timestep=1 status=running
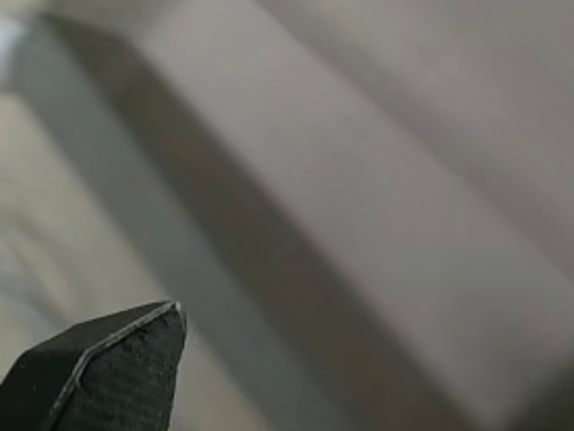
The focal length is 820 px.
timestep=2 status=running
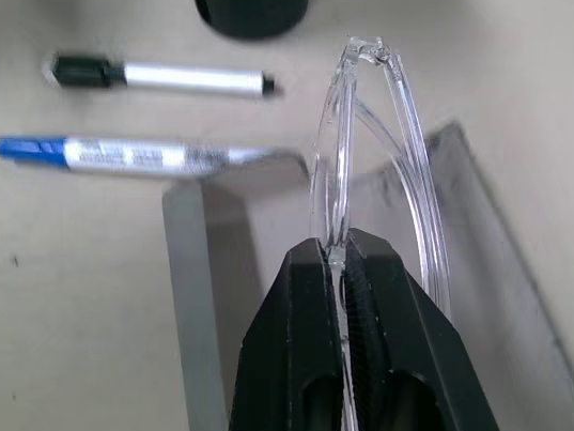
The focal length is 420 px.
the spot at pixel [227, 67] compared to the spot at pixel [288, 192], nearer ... the spot at pixel [288, 192]
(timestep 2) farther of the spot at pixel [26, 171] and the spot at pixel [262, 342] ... the spot at pixel [26, 171]
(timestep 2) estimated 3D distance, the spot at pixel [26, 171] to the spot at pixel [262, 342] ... 17.6 centimeters
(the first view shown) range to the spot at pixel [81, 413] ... 7.3 centimeters
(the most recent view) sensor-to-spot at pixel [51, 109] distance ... 20.7 centimeters
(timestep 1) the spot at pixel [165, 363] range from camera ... 9.7 centimeters
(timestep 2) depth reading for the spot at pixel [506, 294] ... 16.0 centimeters
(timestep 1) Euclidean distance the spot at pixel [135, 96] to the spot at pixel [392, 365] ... 10.1 centimeters
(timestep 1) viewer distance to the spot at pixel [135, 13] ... 23.5 centimeters
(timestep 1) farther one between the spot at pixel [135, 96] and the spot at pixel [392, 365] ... the spot at pixel [135, 96]
